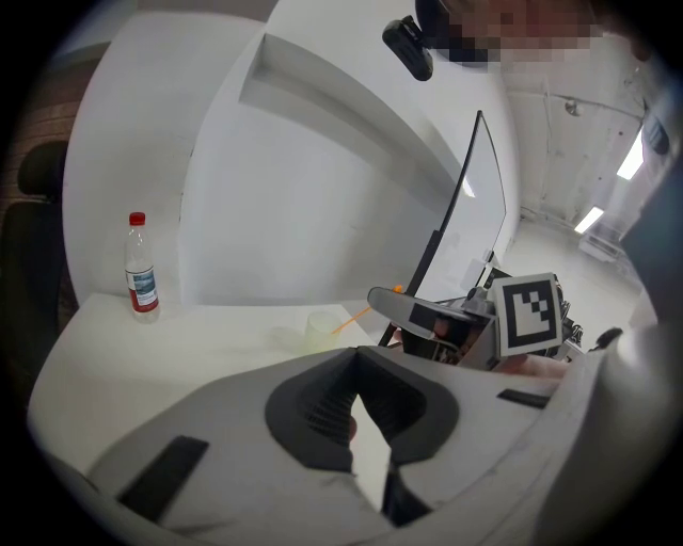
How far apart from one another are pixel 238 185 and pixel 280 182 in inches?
5.13

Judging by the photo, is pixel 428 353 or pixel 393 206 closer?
pixel 428 353

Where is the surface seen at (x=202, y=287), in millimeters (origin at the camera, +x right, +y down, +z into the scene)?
(-507, 66, 450)

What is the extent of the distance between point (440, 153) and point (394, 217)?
1.239 ft

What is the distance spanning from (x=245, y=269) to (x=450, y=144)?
40.78 inches

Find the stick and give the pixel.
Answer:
[354, 318]

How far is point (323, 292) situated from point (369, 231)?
368 mm

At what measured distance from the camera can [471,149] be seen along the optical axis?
42.3 cm

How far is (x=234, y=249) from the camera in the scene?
472 mm

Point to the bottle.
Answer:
(140, 279)

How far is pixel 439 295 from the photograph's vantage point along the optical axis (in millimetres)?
740

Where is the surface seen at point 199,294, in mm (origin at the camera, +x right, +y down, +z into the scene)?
(-526, 94, 450)

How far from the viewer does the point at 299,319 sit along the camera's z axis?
424 mm

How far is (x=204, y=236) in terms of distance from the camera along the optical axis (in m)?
0.397

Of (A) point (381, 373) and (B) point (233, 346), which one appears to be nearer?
(A) point (381, 373)

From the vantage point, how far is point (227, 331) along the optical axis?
0.295 m

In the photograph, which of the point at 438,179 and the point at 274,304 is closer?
the point at 274,304

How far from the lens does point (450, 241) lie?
0.584 m

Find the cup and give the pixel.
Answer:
(319, 328)

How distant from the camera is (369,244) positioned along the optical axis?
788 mm
